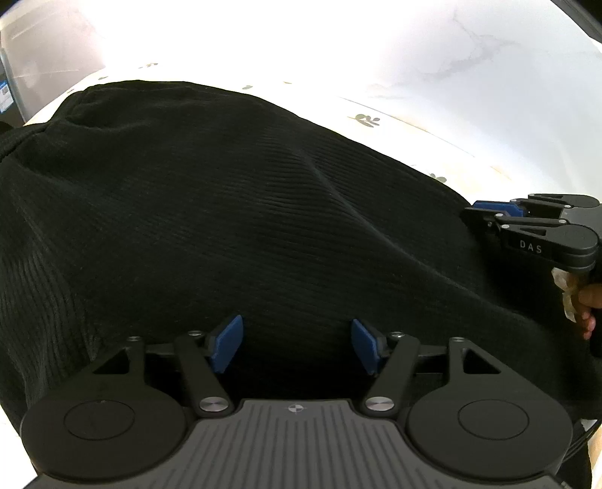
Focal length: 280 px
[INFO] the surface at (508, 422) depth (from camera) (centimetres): 4.3
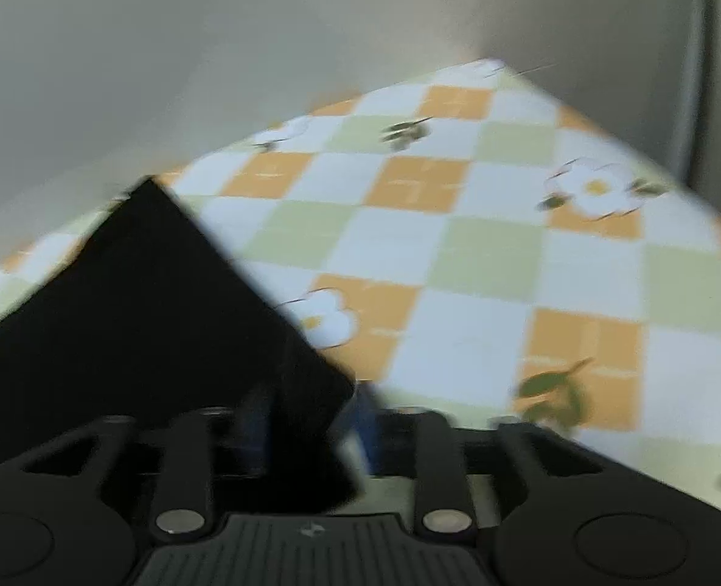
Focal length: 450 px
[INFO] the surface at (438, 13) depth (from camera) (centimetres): 34.1
